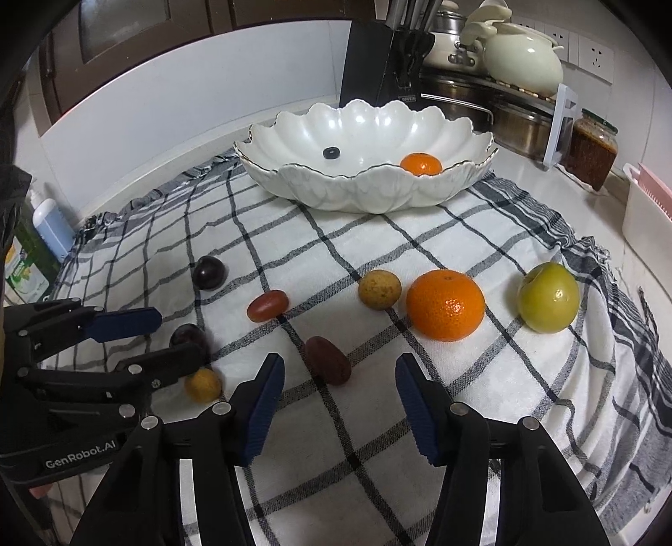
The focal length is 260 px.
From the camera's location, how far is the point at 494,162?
319 mm

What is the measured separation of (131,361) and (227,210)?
0.734ft

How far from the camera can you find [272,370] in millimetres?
103

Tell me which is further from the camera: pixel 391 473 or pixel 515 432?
pixel 391 473

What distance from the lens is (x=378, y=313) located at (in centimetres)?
16.7

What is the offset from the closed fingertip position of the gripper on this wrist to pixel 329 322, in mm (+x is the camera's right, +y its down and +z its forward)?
(-8, -15, 36)

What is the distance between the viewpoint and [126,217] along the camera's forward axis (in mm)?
300

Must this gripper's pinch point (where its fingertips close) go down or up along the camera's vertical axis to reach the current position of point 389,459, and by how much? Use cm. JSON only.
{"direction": "down", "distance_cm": 5.0}

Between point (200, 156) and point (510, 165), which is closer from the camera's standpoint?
point (510, 165)

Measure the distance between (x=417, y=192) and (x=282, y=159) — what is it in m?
0.20

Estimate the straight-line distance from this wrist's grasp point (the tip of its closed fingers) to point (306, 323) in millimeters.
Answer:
46

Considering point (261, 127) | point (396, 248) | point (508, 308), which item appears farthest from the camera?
point (261, 127)

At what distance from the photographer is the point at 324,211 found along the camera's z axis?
244mm

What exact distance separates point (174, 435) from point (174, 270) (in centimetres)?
19.8

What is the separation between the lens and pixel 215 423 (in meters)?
0.07

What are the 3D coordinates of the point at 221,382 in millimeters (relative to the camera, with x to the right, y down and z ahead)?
(-74, 59, 142)

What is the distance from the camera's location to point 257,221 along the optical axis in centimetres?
24.3

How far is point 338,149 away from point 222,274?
22.4cm

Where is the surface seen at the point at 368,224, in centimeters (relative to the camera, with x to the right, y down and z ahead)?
(2.5, -5.8, 22.6)

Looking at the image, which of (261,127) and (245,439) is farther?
(261,127)

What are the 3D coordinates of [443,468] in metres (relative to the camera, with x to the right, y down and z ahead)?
(0.053, 0.092, 0.102)

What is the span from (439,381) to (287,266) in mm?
138

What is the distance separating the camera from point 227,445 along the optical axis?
0.06m

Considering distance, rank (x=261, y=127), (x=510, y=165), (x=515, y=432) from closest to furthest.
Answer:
(x=515, y=432) < (x=261, y=127) < (x=510, y=165)

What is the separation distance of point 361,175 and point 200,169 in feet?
1.15

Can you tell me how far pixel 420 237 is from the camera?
210mm

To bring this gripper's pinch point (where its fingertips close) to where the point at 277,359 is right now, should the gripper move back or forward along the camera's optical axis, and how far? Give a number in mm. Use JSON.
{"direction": "back", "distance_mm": 19}
